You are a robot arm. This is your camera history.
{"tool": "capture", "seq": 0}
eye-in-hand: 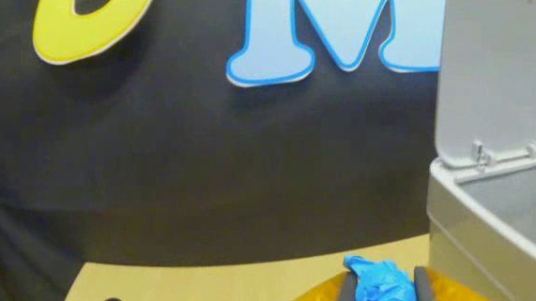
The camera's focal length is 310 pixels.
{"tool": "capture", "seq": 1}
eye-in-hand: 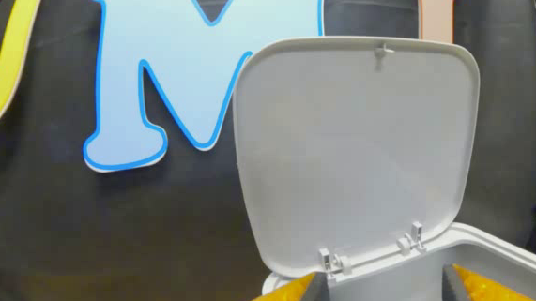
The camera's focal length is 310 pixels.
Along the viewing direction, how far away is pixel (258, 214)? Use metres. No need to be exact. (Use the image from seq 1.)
0.21 m
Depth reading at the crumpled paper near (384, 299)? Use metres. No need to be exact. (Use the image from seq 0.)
0.11 m
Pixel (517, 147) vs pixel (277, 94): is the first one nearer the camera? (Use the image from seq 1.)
no
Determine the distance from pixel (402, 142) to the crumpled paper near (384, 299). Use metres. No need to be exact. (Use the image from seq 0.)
0.40 m
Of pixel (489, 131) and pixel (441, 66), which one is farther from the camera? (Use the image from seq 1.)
pixel (489, 131)
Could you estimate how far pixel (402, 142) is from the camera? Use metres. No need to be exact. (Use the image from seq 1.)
0.21 m
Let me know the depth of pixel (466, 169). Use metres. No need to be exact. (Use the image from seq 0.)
0.23 m
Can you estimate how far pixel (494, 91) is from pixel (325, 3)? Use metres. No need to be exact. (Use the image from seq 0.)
0.29 m
